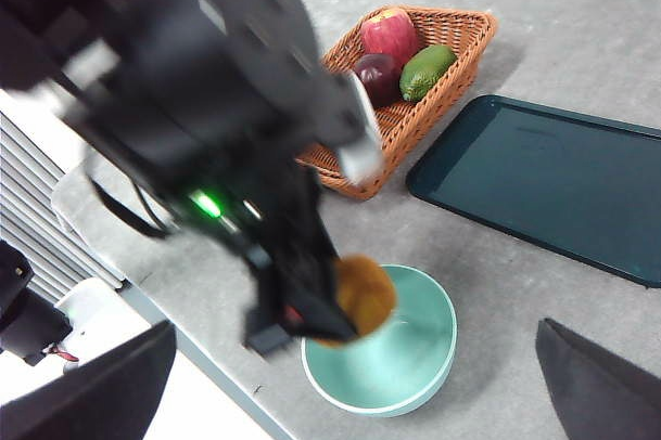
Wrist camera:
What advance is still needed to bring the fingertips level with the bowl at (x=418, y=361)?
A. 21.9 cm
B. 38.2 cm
A
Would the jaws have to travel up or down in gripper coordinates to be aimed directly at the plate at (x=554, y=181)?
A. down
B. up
A
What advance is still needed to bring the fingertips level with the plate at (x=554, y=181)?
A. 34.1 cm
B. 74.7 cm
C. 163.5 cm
A
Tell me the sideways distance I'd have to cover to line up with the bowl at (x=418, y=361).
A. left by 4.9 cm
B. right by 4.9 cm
B
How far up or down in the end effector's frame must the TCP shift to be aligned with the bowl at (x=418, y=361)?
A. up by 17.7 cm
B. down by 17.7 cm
B
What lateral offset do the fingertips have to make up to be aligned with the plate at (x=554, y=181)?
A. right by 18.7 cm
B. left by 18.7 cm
A
